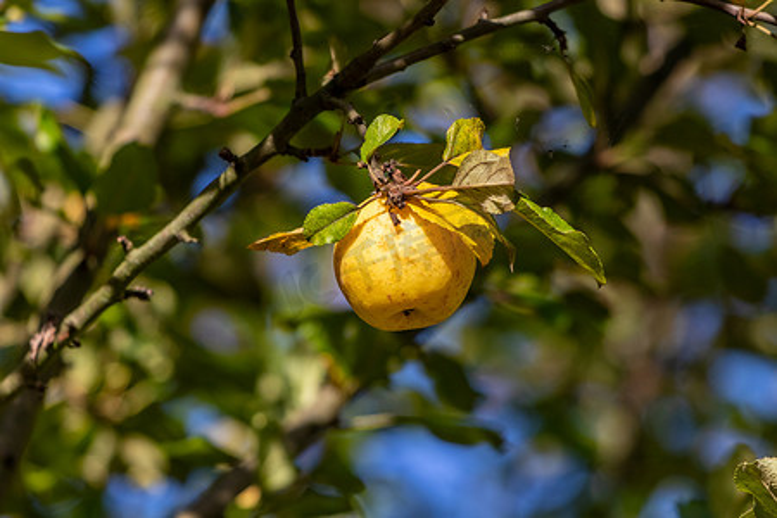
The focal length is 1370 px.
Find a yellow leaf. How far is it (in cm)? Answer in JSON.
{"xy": [456, 220], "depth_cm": 63.4}
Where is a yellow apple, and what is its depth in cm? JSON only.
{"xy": [403, 268], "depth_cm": 64.2}
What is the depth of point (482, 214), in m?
0.63
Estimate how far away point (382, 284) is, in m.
0.65
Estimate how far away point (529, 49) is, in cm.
92.8
